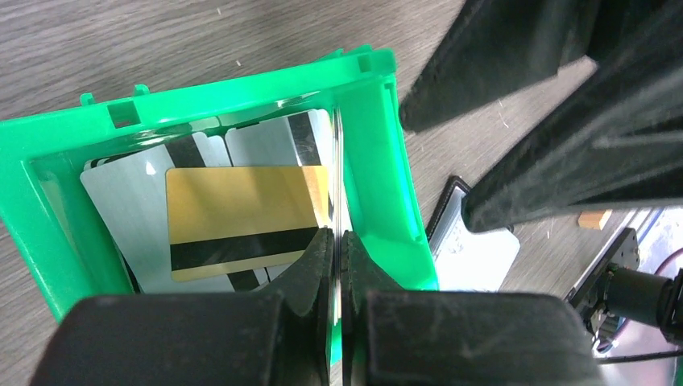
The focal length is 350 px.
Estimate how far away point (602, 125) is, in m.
0.074
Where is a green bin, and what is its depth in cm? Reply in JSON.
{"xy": [51, 141], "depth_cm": 9.3}
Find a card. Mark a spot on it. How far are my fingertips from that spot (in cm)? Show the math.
Where the fingertips would meet: at (335, 236), depth ≈ 14.9 cm
Card: at (247, 212), depth ≈ 17.9 cm
Forward = object depth - fingertip depth = 17.9 - 14.9 = 3.0 cm
Right of the fingertips ≈ -4.6 cm
Down from the fingertips ≈ -0.9 cm
Straight-line distance = √(forward² + right² + down²) = √(3.0² + (-4.6)² + (-0.9)²) = 5.6 cm
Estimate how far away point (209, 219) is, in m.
0.169
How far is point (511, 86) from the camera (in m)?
0.128
